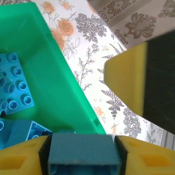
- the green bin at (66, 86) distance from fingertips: 0.07 m.
